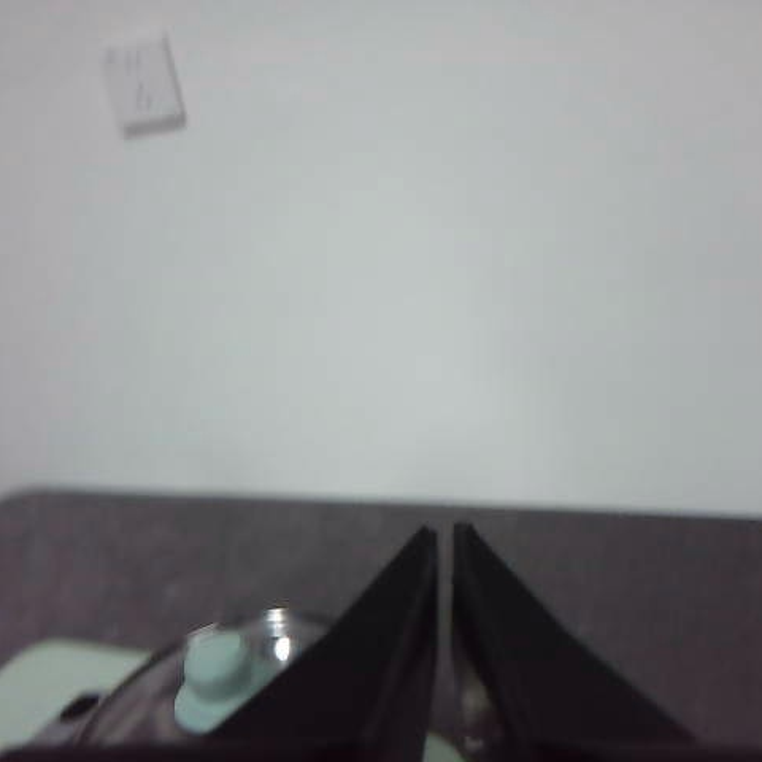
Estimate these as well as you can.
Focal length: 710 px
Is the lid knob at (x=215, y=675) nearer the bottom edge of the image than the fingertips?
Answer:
yes
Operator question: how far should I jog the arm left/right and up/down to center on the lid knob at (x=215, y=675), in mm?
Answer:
106 millimetres left / 179 millimetres down
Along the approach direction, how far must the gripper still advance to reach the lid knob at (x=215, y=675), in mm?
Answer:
about 159 millimetres
